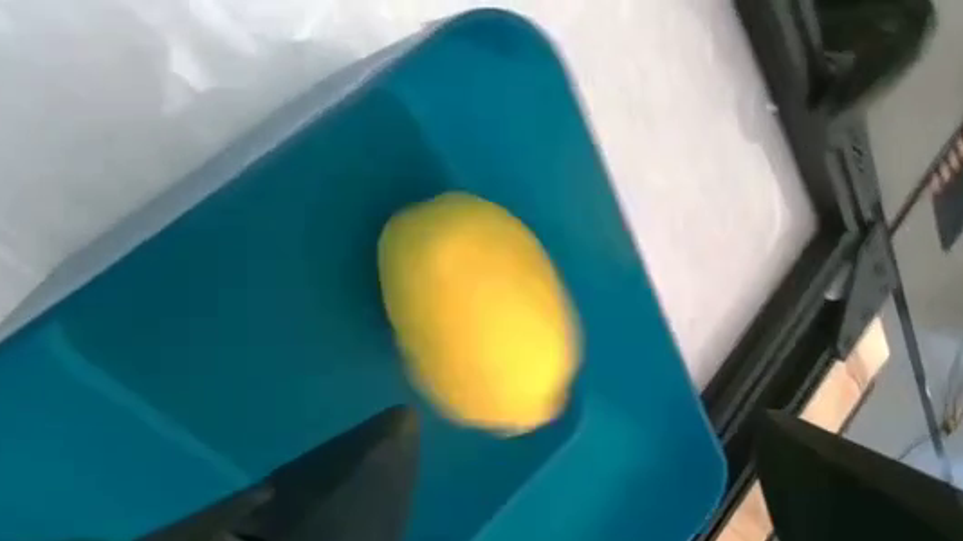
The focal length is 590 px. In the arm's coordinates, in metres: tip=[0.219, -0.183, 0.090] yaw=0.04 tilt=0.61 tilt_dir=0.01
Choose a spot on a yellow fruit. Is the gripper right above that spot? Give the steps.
Yellow fruit: pixel (482, 341)
Going straight down, the gripper lands at: (479, 348)
Error right in the image ≈ 0.001 m
Error up in the image ≈ 0.002 m
Image right, in the arm's axes = (cos(yaw), sin(yaw)) = (cos(0.04), sin(0.04)) = (0.999, 0.040)
Image up, in the arm's axes = (-sin(yaw), cos(yaw)) = (-0.040, 0.999)
Move = error right * image right + error up * image up = 0.001 * (0.999, 0.040) + 0.002 * (-0.040, 0.999) = (0.001, 0.002) m
Goal = tip + move = (0.219, -0.183) + (0.001, 0.002) = (0.220, -0.181) m
Distance to move = sqrt(0.001^2 + 0.002^2) = 0.002 m
Lined up (within 0.02 m)? 0.002 < 0.02, so yes
